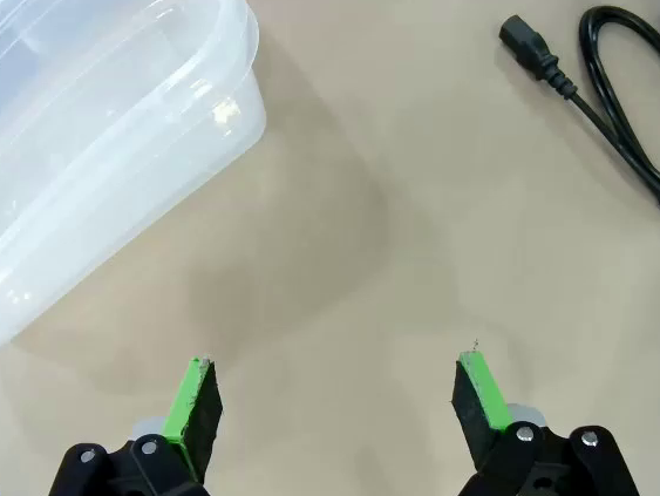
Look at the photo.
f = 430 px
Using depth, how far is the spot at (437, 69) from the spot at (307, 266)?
My estimate is 15.1 centimeters.
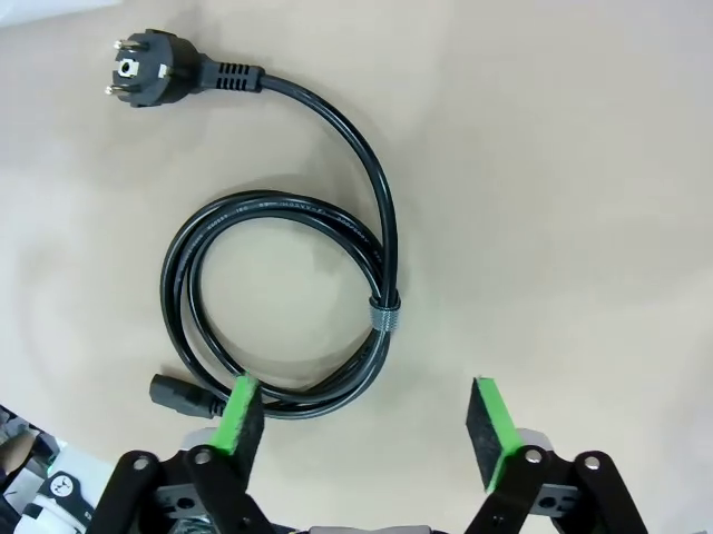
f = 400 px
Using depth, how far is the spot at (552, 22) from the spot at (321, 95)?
My estimate is 11.2 centimeters.
